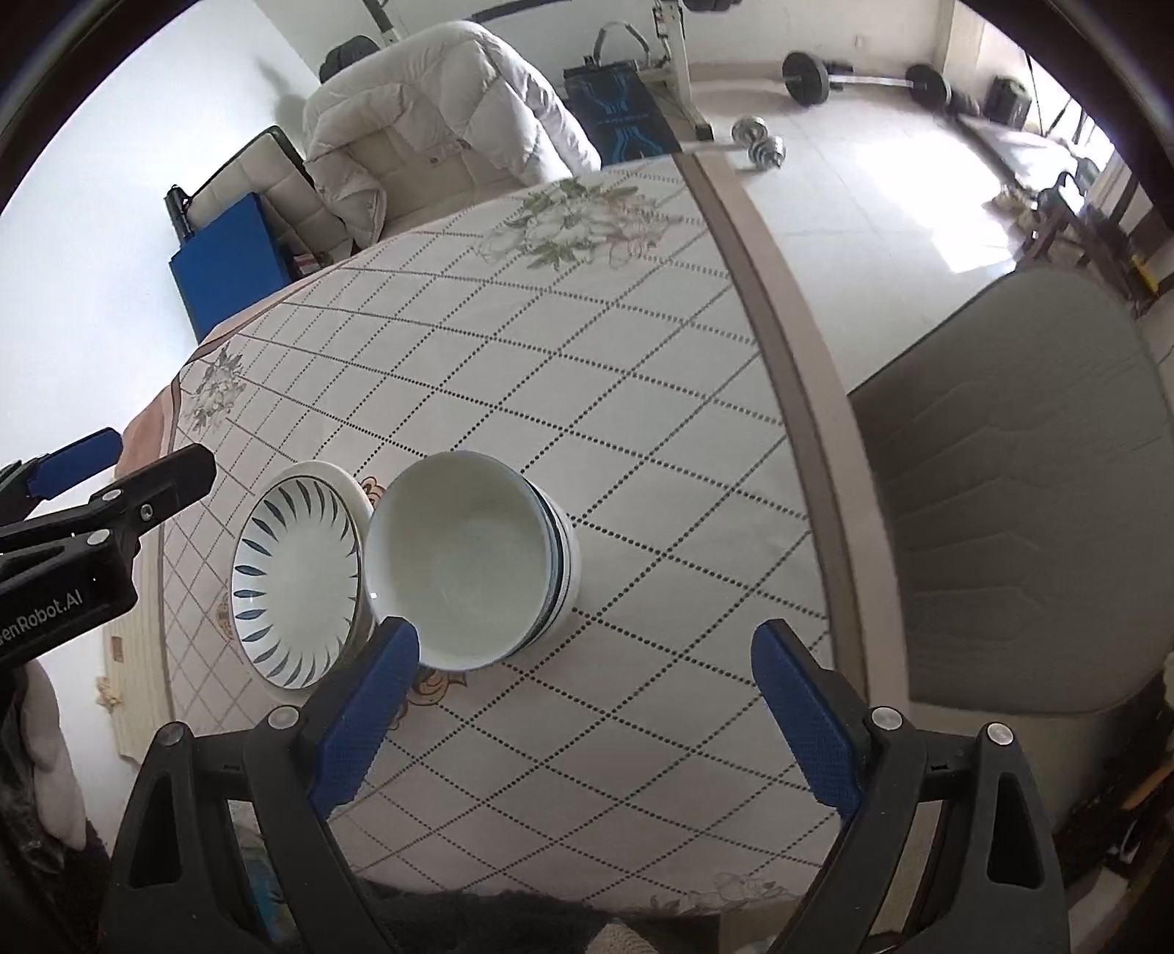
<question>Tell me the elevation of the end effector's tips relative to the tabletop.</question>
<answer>The tips are 16.7 cm up.</answer>
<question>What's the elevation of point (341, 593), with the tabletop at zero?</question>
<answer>It's 2.6 cm up.</answer>
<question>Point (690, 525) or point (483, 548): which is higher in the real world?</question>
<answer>Point (483, 548) is higher.</answer>
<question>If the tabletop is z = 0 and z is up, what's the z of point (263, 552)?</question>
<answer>Its height is 2.8 cm.</answer>
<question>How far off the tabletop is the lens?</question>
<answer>It's 29.8 cm up.</answer>
